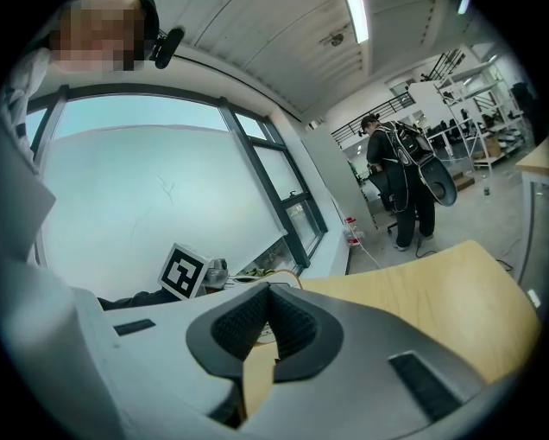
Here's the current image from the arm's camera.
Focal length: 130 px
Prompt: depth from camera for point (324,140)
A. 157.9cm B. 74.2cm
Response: A

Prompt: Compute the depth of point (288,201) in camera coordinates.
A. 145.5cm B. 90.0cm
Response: A

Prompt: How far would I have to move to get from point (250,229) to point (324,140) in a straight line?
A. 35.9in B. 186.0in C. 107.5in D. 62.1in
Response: D

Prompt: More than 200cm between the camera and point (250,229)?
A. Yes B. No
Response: B

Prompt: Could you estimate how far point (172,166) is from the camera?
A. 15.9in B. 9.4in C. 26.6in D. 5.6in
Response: C

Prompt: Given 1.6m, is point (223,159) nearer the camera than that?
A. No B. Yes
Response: B

